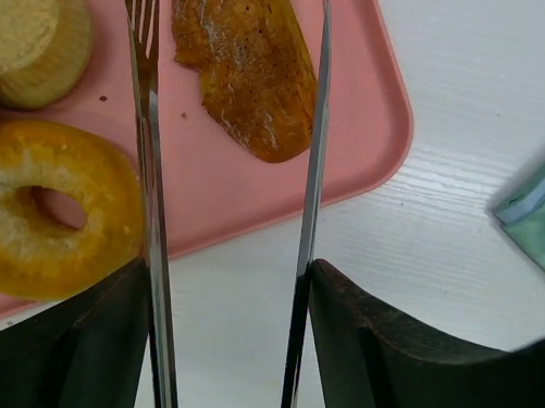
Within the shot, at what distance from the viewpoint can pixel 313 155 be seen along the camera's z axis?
0.732ft

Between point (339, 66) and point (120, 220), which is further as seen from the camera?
point (339, 66)

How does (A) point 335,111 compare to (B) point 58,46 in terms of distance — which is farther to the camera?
(A) point 335,111

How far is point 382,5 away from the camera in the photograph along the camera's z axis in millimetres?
225

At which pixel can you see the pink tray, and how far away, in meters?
[223, 186], 0.223 meters

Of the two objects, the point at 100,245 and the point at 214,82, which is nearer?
the point at 100,245

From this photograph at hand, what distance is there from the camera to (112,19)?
0.216 meters

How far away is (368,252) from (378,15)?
12.0 cm

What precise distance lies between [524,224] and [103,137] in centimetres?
22.3

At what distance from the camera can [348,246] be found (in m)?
0.231

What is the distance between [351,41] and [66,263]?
0.176 metres

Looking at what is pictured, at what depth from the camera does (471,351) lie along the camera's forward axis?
6.9cm

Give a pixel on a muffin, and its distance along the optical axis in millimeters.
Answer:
(19, 23), 177 millimeters

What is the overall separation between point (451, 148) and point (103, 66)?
0.187 meters

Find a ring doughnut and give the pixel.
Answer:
(38,208)

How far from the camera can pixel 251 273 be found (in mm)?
230

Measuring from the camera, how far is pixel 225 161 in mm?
223

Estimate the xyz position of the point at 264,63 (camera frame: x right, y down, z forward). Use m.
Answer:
(-0.004, -0.063, 0.194)

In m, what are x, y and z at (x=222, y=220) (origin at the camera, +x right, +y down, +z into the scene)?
(-0.027, 0.009, 0.223)

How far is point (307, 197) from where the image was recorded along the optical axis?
0.224 metres
